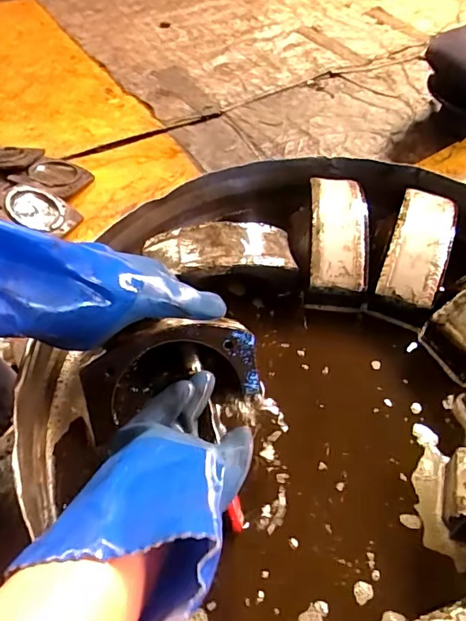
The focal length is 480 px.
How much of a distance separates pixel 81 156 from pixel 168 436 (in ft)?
3.980

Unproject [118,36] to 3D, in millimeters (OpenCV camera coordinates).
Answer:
(-546, -1309, 2300)

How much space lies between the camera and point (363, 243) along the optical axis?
529 millimetres

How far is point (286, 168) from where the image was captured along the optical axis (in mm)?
612

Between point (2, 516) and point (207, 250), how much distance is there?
1.444 ft

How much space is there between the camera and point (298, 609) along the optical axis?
0.370m

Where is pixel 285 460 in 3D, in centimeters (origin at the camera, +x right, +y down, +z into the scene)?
(4.8, 13.7, 43.9)

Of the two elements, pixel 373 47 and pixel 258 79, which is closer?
pixel 258 79

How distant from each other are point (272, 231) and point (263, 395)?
0.609 feet

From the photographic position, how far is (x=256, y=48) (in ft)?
7.319

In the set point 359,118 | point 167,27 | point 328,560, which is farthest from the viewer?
point 167,27

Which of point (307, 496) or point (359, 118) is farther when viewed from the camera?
point (359, 118)

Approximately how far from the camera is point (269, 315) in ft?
1.781

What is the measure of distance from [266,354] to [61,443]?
216 millimetres

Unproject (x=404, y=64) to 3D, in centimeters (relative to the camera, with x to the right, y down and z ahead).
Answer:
(69.5, -99.3, 194.8)

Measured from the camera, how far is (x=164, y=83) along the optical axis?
5.872 feet

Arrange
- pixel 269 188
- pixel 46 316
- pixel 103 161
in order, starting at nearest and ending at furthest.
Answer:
pixel 46 316 → pixel 269 188 → pixel 103 161

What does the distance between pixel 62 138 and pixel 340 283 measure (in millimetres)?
1232

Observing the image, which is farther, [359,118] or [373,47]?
[373,47]

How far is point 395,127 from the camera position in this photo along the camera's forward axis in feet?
5.129

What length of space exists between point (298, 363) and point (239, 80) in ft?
5.362

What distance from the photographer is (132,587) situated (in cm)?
25.2

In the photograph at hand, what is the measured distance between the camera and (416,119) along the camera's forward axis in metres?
1.585
